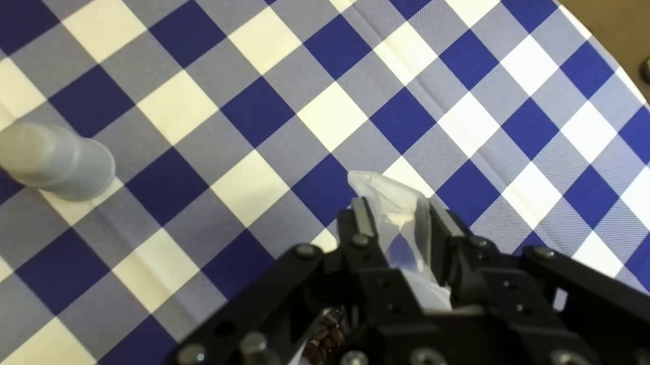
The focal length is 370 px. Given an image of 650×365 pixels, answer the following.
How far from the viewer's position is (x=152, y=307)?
10.32 inches

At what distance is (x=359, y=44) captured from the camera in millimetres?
321

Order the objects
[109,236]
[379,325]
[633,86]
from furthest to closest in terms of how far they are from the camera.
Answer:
[633,86] → [109,236] → [379,325]

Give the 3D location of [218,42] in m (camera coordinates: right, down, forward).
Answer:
(-0.085, -0.113, 0.301)

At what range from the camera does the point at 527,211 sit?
32.4cm

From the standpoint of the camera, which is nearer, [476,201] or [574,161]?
[476,201]

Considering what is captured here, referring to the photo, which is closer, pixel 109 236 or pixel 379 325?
pixel 379 325

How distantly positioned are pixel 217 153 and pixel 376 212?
0.165 metres

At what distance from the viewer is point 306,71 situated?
12.18 inches

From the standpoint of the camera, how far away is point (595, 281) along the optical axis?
0.107 meters

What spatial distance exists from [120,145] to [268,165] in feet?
0.358

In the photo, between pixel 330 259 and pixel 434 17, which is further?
pixel 434 17

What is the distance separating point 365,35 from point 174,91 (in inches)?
6.52

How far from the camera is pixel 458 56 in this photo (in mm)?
336

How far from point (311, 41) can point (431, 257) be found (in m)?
0.227

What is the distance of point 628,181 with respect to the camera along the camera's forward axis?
347 millimetres

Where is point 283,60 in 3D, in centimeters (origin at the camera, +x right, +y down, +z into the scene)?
(-3.4, -10.1, 30.8)

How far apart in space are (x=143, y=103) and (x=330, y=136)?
5.72 inches

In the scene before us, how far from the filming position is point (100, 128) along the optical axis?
0.275 metres

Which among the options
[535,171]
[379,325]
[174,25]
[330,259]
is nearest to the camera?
[379,325]

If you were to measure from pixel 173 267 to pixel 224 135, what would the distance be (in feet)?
0.346

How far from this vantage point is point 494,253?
122mm

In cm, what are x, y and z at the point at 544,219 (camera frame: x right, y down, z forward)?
(19.3, 3.2, 32.6)
